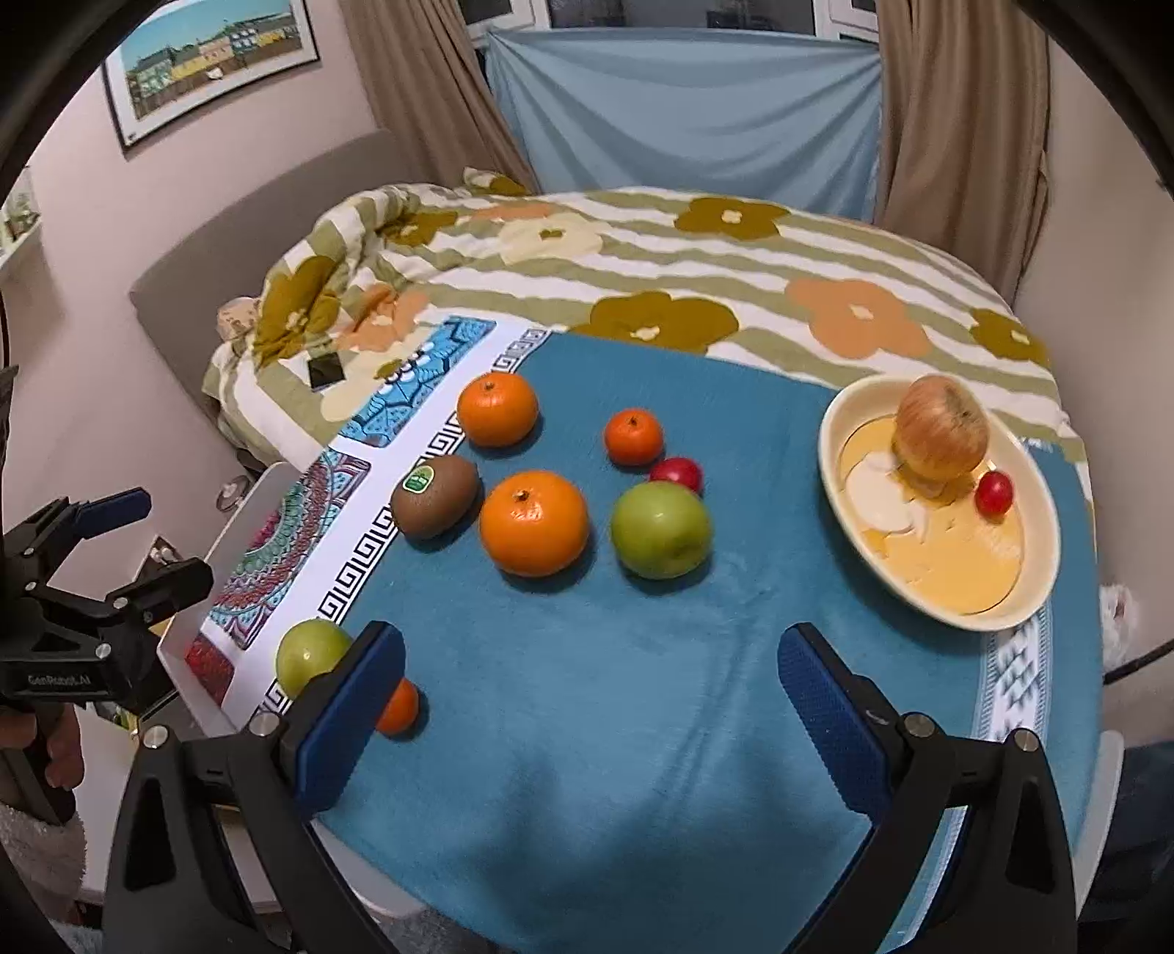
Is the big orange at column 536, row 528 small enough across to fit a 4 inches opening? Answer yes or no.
Yes.

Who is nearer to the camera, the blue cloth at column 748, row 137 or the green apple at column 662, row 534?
green apple

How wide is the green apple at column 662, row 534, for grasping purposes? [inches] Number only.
2.0

